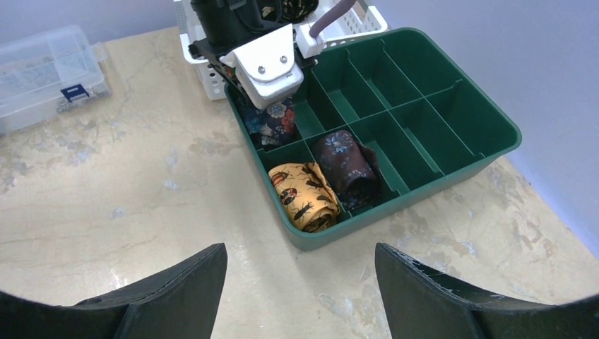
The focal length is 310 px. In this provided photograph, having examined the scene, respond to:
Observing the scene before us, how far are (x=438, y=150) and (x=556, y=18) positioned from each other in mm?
195

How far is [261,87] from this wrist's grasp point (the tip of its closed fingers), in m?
0.134

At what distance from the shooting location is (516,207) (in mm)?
408

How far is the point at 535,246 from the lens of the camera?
382 mm

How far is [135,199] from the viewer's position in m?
0.387

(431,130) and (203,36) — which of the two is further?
(203,36)

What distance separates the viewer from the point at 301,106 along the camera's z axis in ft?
1.557

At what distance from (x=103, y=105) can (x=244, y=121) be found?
257mm

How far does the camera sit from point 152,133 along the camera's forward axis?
43.8 cm

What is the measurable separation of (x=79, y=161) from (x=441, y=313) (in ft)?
1.574

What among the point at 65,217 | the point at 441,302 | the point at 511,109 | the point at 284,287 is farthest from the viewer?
the point at 511,109

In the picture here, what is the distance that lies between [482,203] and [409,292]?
0.371 m

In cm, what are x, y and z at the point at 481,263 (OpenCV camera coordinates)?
(21.4, 10.9, 36.8)

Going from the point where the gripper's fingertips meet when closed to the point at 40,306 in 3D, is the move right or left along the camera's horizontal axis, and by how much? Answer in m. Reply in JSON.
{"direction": "left", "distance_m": 0.036}

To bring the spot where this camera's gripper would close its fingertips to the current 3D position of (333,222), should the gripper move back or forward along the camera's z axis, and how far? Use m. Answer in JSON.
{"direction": "forward", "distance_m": 0.183}

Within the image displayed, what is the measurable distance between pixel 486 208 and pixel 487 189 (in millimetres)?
31

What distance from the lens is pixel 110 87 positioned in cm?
47.7

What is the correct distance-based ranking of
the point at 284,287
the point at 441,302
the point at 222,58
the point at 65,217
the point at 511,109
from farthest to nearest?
1. the point at 511,109
2. the point at 65,217
3. the point at 284,287
4. the point at 222,58
5. the point at 441,302

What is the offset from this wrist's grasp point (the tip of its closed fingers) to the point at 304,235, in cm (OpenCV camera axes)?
(0.2, 2.1, 13.4)

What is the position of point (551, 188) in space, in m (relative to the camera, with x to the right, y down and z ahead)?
(0.337, 0.021, 0.414)

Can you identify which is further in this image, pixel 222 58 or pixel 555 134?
pixel 555 134

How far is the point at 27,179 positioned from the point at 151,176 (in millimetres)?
159

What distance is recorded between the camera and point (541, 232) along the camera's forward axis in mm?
392

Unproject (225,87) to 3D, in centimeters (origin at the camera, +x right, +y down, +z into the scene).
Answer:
(-9.4, -10.2, 36.3)

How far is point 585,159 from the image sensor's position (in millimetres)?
367

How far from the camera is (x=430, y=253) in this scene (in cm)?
37.2

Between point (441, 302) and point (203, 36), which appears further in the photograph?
point (203, 36)
